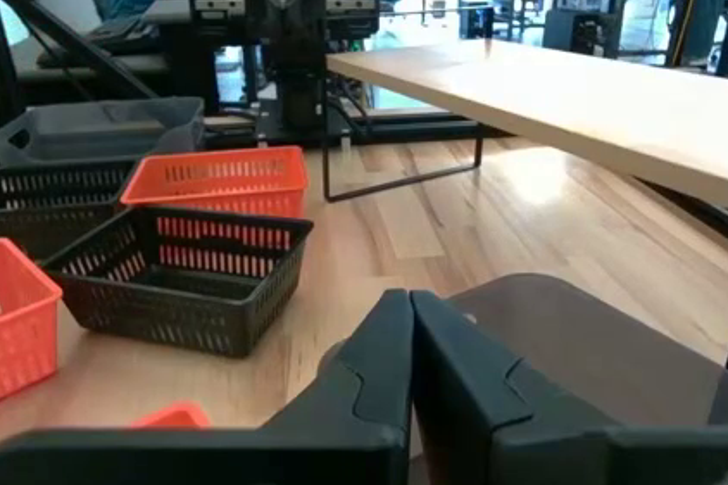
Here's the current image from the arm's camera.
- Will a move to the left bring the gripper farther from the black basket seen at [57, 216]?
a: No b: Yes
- a: No
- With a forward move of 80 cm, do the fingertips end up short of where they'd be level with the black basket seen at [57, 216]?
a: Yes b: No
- b: No
